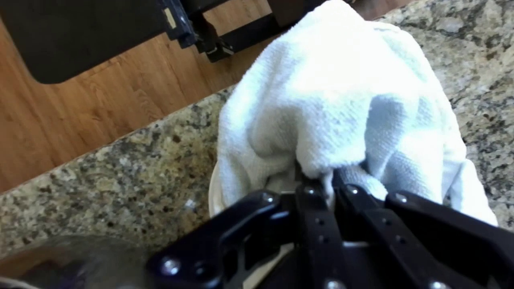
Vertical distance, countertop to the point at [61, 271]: 101 millimeters.
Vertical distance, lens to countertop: 257 millimeters.
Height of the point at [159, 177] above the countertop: 0 millimeters.
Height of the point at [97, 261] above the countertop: 75 millimeters.
